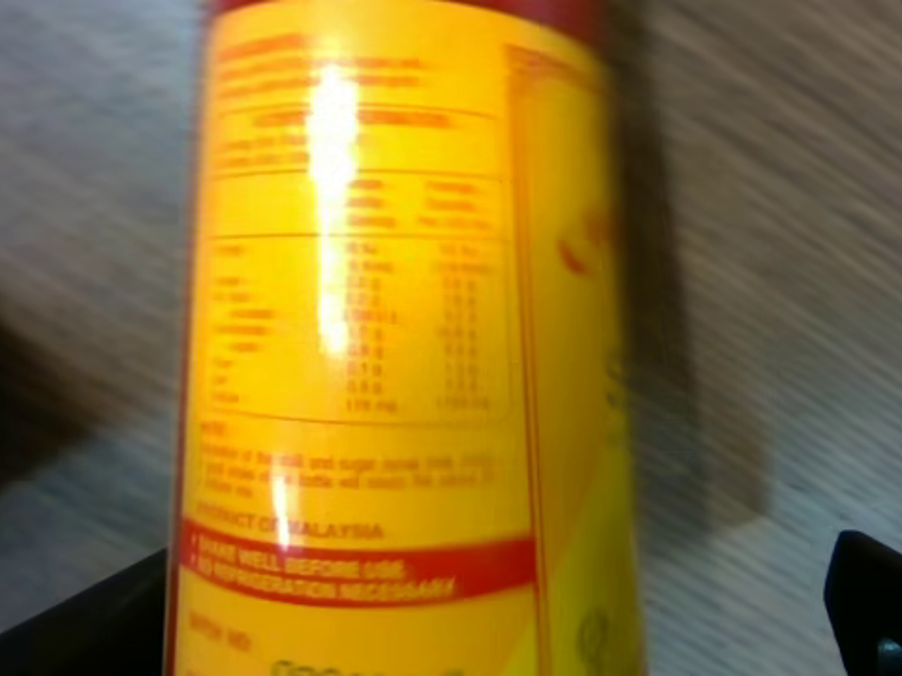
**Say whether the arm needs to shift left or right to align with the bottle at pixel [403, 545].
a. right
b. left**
b

